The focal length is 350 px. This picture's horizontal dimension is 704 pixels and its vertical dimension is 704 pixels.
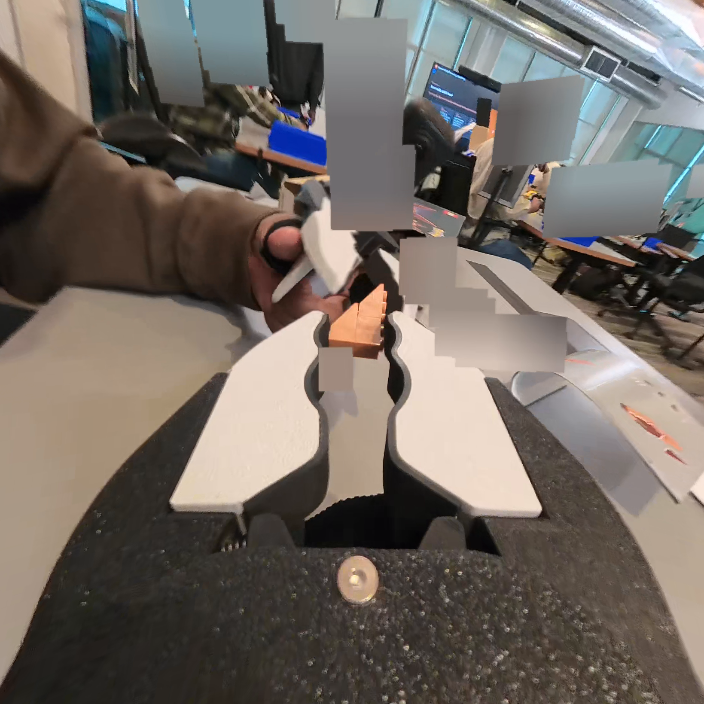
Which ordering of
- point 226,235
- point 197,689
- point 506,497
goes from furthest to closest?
point 226,235 > point 506,497 > point 197,689

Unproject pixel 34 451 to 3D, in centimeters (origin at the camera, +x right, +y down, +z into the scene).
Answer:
(-16.8, 5.2, 19.0)

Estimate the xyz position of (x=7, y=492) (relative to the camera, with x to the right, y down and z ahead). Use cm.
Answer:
(-16.4, 6.7, 17.2)

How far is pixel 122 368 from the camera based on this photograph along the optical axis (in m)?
0.248

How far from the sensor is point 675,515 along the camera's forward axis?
0.942ft

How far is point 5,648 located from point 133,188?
306mm

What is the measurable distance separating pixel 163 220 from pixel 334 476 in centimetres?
26.2

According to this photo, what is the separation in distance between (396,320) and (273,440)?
0.062 metres

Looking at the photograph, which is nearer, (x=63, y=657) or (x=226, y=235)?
(x=63, y=657)

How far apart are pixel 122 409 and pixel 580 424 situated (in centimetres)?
40.4

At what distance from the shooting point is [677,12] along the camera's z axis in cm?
374.1

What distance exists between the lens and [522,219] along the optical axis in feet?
7.359

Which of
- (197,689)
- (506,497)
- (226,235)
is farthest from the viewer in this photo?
(226,235)

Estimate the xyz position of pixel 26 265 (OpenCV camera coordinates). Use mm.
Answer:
(-273, -74, 294)

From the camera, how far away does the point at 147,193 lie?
299 mm

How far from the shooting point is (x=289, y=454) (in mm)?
74

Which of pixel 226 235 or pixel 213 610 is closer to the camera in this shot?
pixel 213 610

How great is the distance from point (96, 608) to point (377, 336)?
101 mm

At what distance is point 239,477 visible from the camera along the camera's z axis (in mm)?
69

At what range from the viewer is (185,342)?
0.286 meters

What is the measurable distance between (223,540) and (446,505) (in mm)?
40

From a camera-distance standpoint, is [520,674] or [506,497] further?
[506,497]

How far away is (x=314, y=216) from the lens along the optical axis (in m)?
0.181
